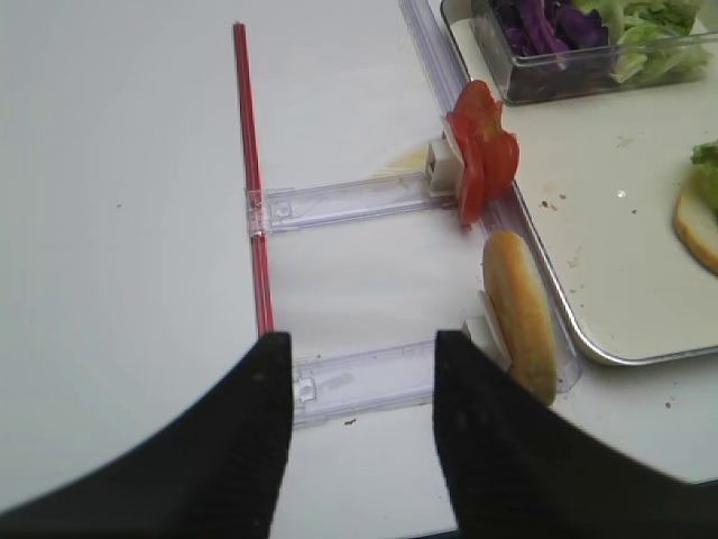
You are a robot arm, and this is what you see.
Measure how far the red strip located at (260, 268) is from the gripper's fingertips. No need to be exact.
11 inches
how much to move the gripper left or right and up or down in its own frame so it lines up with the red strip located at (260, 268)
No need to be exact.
left: 3 inches and down: 3 inches
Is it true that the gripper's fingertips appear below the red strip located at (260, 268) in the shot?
yes
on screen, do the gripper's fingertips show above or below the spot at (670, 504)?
above
